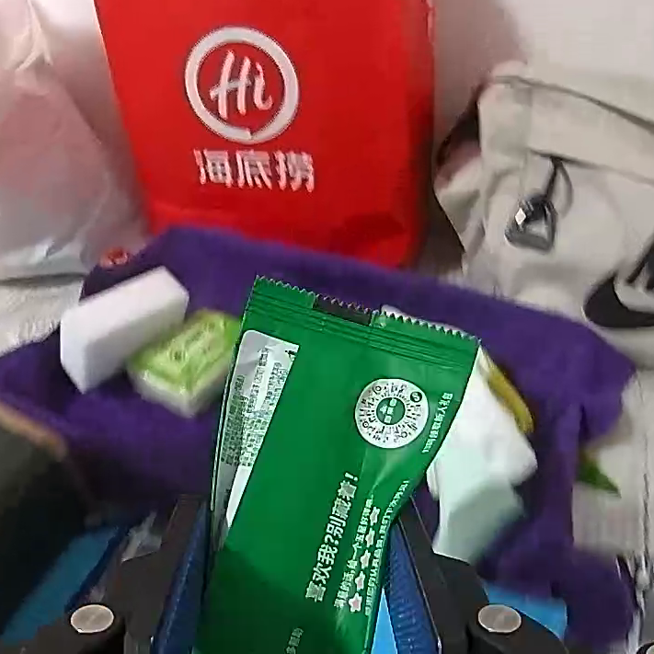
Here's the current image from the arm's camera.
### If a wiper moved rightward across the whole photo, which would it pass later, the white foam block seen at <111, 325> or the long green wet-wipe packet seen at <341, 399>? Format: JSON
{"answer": "the long green wet-wipe packet"}

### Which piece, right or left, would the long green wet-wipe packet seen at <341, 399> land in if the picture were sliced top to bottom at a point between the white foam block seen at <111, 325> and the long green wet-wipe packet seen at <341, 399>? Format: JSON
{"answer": "right"}

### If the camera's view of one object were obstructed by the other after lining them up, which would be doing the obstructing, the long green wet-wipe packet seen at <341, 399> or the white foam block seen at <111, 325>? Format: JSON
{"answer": "the long green wet-wipe packet"}

